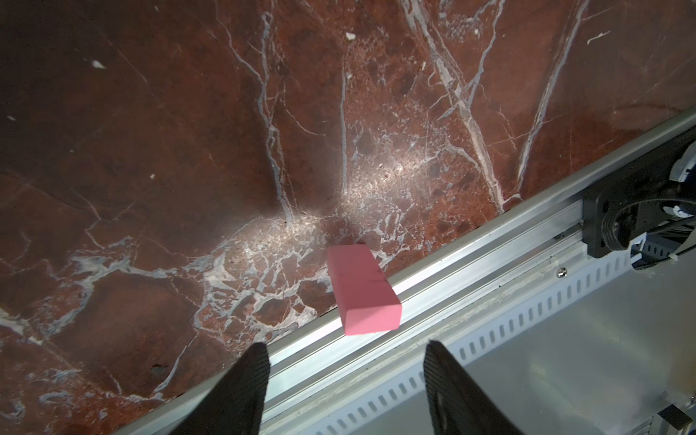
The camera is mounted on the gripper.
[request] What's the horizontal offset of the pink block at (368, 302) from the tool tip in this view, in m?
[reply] 0.011 metres to the right
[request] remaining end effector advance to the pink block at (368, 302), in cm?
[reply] 2.6 centimetres
